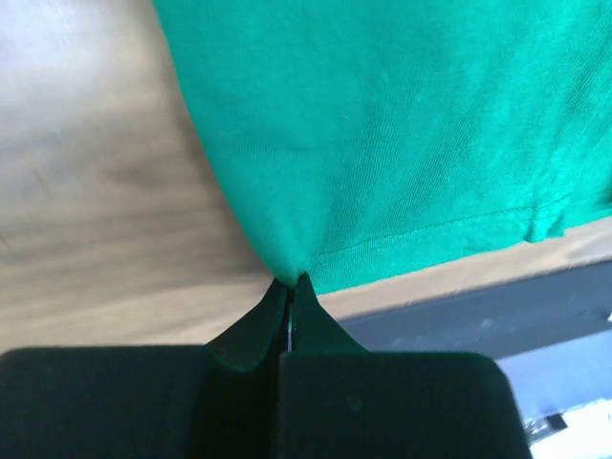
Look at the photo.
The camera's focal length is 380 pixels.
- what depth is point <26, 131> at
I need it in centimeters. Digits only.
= 8.7
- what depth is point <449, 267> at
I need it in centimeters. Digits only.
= 18.5
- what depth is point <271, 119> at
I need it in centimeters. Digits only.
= 10.1
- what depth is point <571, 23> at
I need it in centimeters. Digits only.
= 10.2
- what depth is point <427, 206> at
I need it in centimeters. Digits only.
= 14.4
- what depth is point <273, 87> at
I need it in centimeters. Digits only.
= 9.5
